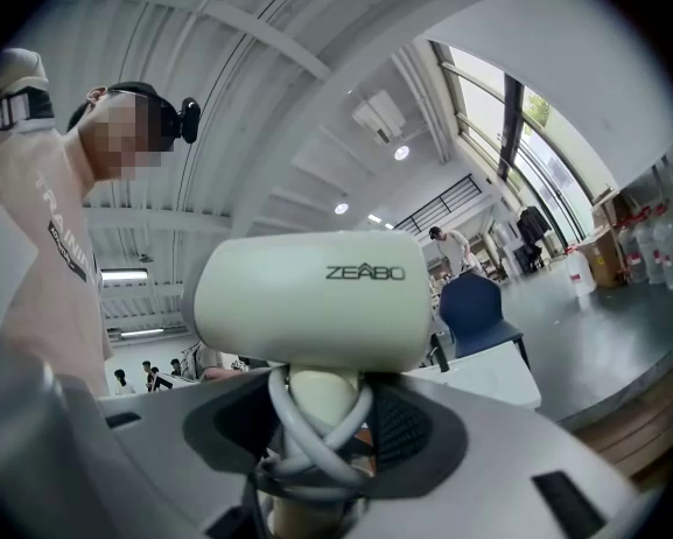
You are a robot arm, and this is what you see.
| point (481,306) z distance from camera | 100cm. |
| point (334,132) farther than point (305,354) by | 373cm. |
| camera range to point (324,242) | 8cm. |
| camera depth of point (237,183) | 169cm. |
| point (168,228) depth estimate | 144cm. |
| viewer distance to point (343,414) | 6cm. |
